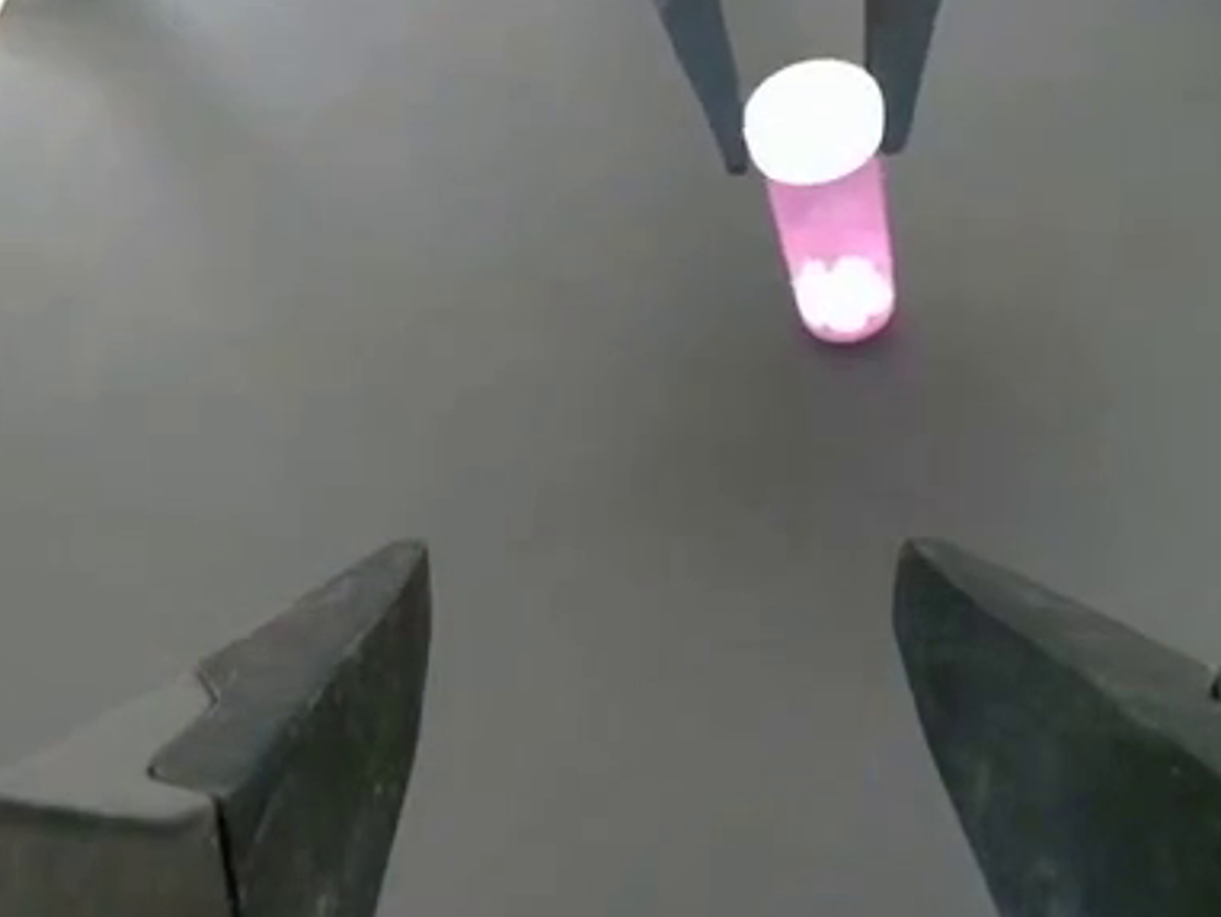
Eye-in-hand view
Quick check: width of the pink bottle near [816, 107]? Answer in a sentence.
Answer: It measures about 24 millimetres.
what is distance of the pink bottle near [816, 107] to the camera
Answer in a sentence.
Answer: I'd say 200 millimetres.
